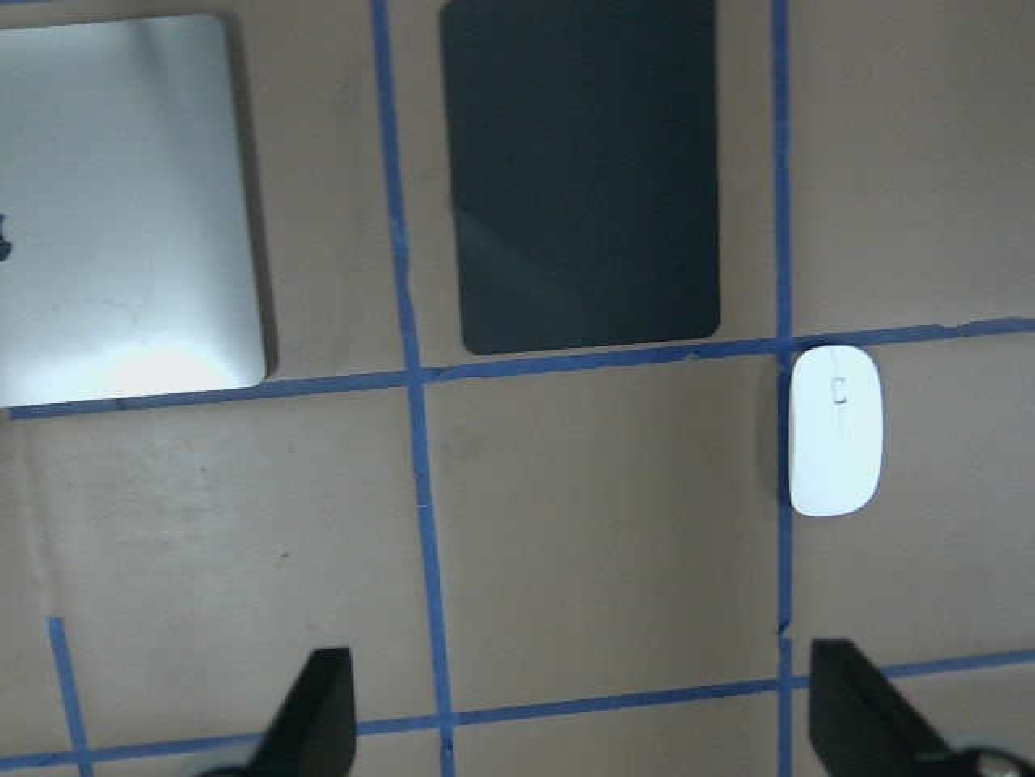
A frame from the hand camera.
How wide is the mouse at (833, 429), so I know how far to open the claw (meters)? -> 0.063 meters
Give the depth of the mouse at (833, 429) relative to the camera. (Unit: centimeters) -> 48.8 centimeters
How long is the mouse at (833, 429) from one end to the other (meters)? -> 0.114 meters
